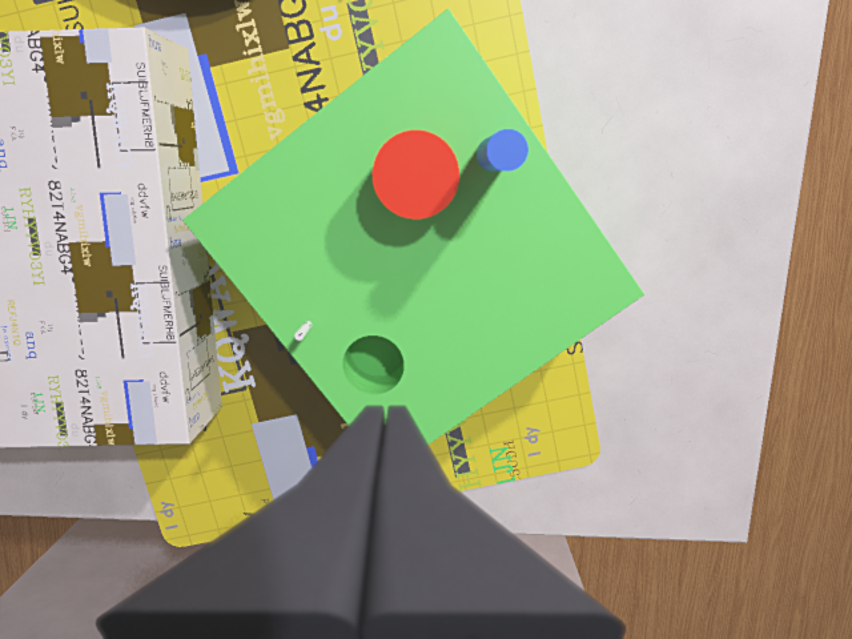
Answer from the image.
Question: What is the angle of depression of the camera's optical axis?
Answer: around 78°

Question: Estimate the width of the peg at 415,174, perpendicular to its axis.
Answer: around 3.8 cm

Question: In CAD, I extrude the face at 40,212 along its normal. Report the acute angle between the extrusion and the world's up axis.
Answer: around 0°

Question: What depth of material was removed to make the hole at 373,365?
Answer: around 3.2 cm

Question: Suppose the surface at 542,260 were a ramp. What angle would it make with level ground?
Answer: around 0°

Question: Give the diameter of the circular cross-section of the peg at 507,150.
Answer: around 1.6 cm

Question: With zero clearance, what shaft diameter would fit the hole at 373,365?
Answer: around 3.1 cm

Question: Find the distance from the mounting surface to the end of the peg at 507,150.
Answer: around 6.3 cm

